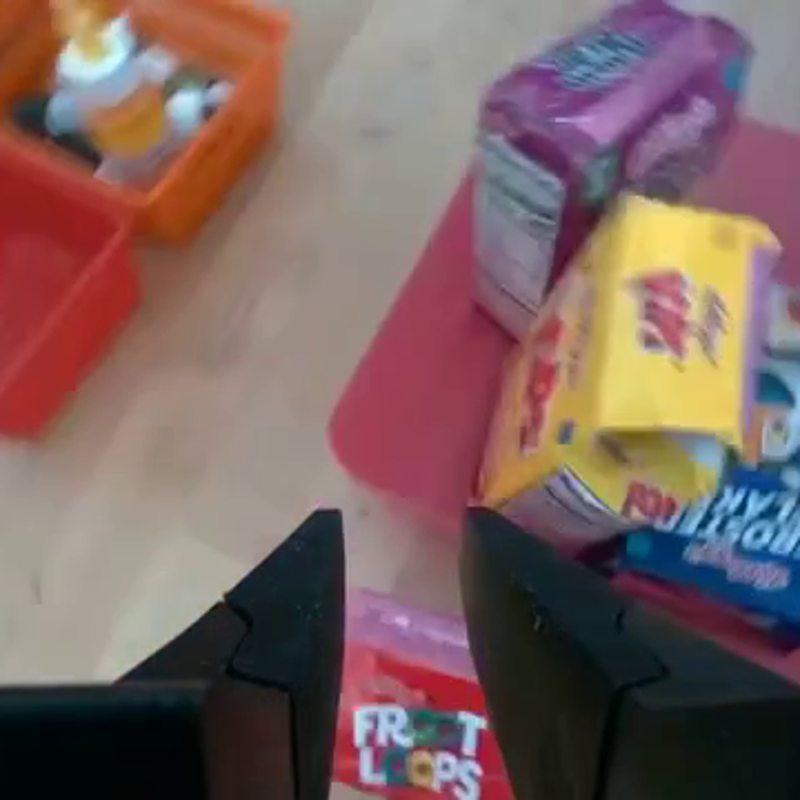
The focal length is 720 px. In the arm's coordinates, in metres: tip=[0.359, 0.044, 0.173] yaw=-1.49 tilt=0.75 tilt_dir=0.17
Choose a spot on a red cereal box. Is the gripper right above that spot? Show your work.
Red cereal box: at (416, 745)
Going straight down, the gripper lands at: (396, 593)
Gap right in the picture ≈ 0.003 m
Gap up in the picture ≈ -0.032 m
Picture right, in the arm's axes = (cos(yaw), sin(yaw)) = (cos(-1.49), sin(-1.49)) = (0.081, -0.997)
Picture up, in the arm's axes = (-sin(yaw), cos(yaw)) = (0.997, 0.081)
Move = gap right · picture right + gap up · picture up = 0.003 · (0.081, -0.997) + (-0.032) · (0.997, 0.081) = (-0.032, -0.006) m
Target = tip + move = (0.359, 0.044) + (-0.032, -0.006) = (0.327, 0.038) m
Length of the move = √((-0.032)² + (-0.006)²) = 0.033 m
Lined up (within 0.02 m)? 0.033 ≥ 0.02, so no
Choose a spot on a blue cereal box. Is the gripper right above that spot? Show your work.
Blue cereal box: at (752, 545)
Going straight down, the gripper lands at: (396, 593)
Gap right in the picture ≈ 0.115 m
Gap up in the picture ≈ 0.024 m
Picture right, in the arm's axes = (cos(yaw), sin(yaw)) = (cos(-1.49), sin(-1.49)) = (0.081, -0.997)
Picture up, in the arm's axes = (-sin(yaw), cos(yaw)) = (0.997, 0.081)
Move = gap right · picture right + gap up · picture up = 0.115 · (0.081, -0.997) + 0.024 · (0.997, 0.081) = (0.033, -0.113) m
Target = tip + move = (0.359, 0.044) + (0.033, -0.113) = (0.392, -0.069) m
Length of the move = √(0.033² + (-0.113)²) = 0.118 m
Lined up (within 0.02 m)? 0.118 ≥ 0.02, so no
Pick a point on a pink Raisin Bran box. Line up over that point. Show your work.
Pink Raisin Bran box: at (607, 114)
Going straight down, the gripper lands at: (396, 593)
Gap right in the picture ≈ 0.064 m
Gap up in the picture ≈ 0.128 m
Picture right, in the arm's axes = (cos(yaw), sin(yaw)) = (cos(-1.49), sin(-1.49)) = (0.081, -0.997)
Picture up, in the arm's axes = (-sin(yaw), cos(yaw)) = (0.997, 0.081)
Move = gap right · picture right + gap up · picture up = 0.064 · (0.081, -0.997) + 0.128 · (0.997, 0.081) = (0.133, -0.053) m
Target = tip + move = (0.359, 0.044) + (0.133, -0.053) = (0.492, -0.009) m
Length of the move = √(0.133² + (-0.053)²) = 0.143 m
Lined up already (within 0.02 m)? 0.143 ≥ 0.02, so no
